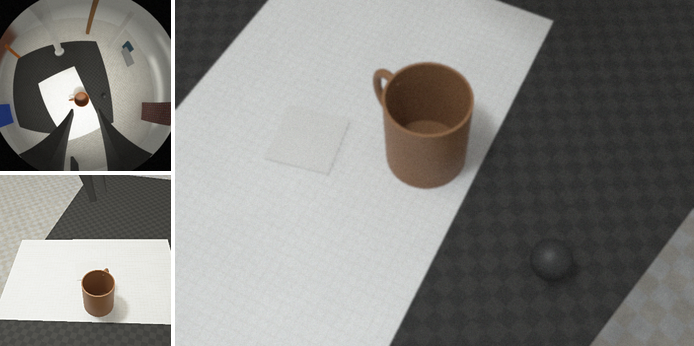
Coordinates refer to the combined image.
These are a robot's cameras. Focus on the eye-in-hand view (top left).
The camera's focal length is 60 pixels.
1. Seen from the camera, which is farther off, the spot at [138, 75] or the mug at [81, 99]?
The spot at [138, 75]
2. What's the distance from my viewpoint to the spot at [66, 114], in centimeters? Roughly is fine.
40 cm
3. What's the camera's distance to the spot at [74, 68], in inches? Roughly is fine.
18 in
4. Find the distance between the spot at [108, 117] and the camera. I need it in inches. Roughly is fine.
18 in
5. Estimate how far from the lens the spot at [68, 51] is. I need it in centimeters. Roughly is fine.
48 cm
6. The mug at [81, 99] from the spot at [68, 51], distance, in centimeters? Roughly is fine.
43 cm
